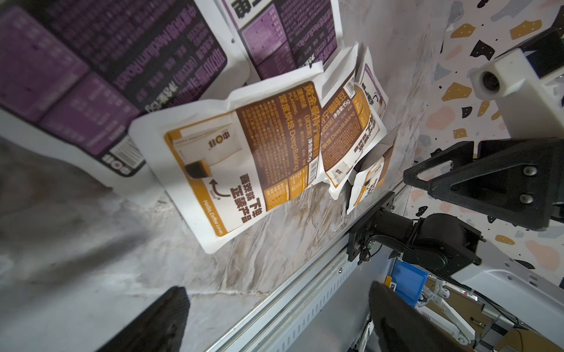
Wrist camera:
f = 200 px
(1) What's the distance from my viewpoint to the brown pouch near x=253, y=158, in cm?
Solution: Estimated at 12.2 cm.
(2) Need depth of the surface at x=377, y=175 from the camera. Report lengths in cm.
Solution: The surface at x=377, y=175 sits about 27.6 cm away.
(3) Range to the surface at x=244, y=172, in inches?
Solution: It's about 4.8 in away.
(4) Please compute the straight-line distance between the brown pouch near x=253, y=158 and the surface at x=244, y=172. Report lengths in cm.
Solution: I'd say 1.0 cm.
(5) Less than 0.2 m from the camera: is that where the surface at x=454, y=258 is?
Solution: no
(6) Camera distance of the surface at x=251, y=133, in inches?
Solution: Maybe 4.6 in.
